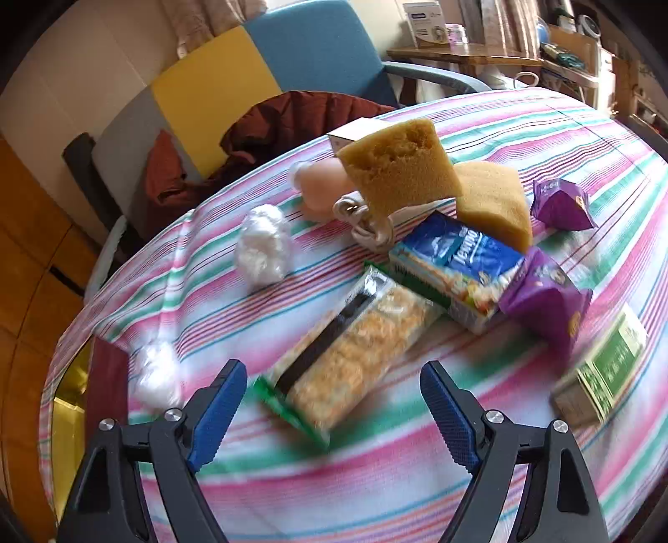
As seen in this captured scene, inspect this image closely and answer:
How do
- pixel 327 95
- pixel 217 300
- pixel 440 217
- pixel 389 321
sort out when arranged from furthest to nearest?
pixel 327 95 > pixel 217 300 > pixel 440 217 > pixel 389 321

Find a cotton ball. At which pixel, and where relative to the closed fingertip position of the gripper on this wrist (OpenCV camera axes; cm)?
[264, 247], offset (-5.3, -7.1, 6.2)

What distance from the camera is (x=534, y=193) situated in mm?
152

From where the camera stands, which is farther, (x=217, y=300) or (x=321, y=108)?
(x=321, y=108)

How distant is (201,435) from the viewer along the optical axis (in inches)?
2.60

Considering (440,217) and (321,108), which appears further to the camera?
(321,108)

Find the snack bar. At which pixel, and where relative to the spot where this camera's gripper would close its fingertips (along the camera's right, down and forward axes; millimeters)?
(351, 358), offset (9, -3, -2)

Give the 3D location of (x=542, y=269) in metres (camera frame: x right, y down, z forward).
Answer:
(0.118, -0.013, 0.108)

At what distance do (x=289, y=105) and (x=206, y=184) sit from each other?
0.281 meters

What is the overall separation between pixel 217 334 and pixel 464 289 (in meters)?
0.182

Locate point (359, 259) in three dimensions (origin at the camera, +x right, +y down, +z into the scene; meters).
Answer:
(0.020, -0.025, 0.190)

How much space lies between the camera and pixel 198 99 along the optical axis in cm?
57.2

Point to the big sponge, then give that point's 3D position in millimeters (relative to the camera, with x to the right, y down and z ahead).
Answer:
[400, 167], at (43, -79, 146)

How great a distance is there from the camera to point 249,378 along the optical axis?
0.536 feet

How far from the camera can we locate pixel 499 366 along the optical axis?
0.117 m

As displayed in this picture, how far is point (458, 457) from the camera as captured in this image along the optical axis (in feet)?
0.211

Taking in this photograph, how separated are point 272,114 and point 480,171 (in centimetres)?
44.2

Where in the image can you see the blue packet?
(454, 267)

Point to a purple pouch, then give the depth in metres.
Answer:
[546,300], 0.099 metres

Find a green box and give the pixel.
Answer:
[600,368]

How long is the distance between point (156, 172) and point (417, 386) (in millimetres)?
839

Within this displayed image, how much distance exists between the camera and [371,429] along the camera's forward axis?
0.404 feet

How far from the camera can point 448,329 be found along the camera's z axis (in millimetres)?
140
